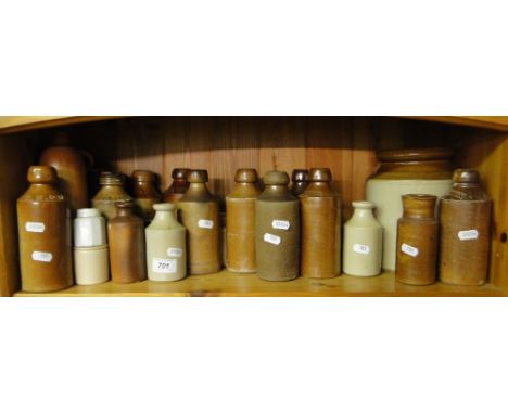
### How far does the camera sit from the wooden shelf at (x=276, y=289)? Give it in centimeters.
88.2 centimeters

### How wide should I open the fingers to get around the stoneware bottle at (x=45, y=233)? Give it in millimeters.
81 millimeters

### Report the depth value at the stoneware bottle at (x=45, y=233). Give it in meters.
0.871 meters

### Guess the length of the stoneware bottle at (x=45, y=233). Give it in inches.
7.8 inches

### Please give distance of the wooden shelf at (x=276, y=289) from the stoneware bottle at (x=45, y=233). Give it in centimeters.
37.7 centimeters

